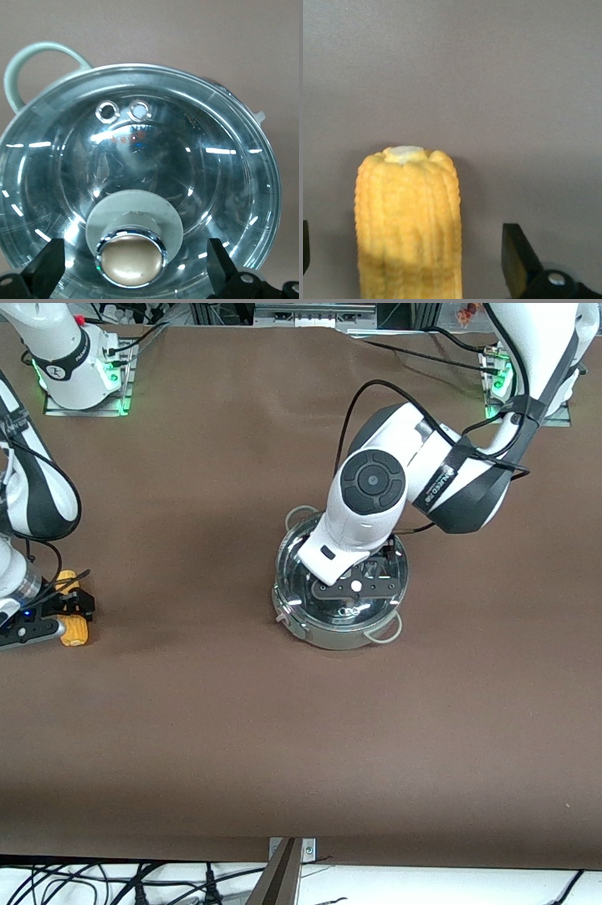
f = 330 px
Question: Robot, how far are your fingertips from the corn seen at x=407, y=233, in cm?
Answer: 1.9 cm

